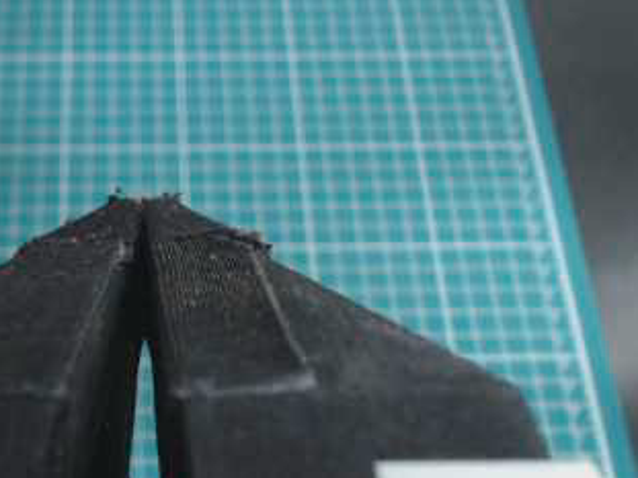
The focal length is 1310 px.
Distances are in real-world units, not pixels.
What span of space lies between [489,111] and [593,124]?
0.145ft

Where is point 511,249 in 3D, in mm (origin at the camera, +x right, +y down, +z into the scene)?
(75, 4, 524)

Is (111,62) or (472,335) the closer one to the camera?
(472,335)

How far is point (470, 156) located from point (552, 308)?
0.07 metres

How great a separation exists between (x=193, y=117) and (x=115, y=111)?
3.3 centimetres

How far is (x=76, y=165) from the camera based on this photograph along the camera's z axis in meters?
0.52

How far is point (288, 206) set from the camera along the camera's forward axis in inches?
20.56

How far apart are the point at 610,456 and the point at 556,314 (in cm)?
5.7

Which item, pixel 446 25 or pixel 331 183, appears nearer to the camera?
pixel 331 183

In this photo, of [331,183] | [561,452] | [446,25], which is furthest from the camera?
[446,25]

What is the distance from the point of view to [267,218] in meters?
0.52

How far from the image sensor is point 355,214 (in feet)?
1.72

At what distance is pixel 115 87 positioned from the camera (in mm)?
543

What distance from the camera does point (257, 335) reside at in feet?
0.31

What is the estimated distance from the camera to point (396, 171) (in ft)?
1.76

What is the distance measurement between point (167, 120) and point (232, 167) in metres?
0.04

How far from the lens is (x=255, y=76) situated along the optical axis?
55.4 centimetres

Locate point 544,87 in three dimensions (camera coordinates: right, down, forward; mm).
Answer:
(96, -65, 571)

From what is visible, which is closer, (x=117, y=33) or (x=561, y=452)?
(x=561, y=452)

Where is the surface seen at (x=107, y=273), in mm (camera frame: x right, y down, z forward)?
(-19, 3, 116)

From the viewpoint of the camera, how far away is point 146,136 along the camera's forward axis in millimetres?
532

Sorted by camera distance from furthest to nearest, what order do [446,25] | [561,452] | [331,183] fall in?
[446,25]
[331,183]
[561,452]
